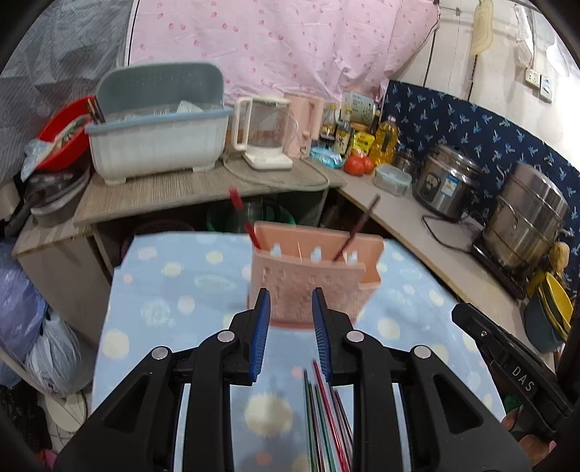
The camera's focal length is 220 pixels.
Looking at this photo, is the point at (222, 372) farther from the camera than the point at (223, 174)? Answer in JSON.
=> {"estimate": false}
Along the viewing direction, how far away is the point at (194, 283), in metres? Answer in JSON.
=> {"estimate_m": 0.356}
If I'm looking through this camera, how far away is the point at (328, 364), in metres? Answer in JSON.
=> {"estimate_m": 0.068}
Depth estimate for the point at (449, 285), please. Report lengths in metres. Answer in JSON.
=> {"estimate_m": 0.447}
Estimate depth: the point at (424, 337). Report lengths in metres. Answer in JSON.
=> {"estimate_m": 0.337}
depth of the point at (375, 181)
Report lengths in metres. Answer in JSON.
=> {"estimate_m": 0.807}
